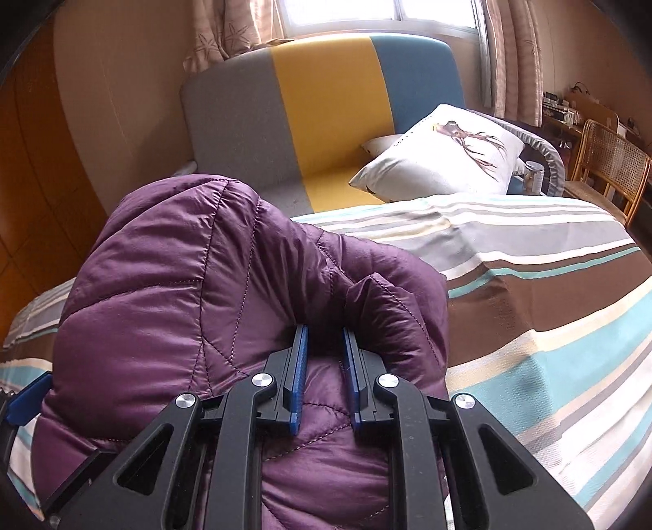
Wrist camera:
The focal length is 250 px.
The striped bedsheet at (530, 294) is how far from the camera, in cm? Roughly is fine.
15 cm
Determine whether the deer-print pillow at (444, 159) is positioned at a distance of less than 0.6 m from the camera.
Yes
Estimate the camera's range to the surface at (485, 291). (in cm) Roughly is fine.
16 cm
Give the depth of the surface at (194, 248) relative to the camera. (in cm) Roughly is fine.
11 cm
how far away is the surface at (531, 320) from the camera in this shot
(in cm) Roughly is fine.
13 cm
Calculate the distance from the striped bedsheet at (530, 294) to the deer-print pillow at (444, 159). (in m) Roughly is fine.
0.43 m
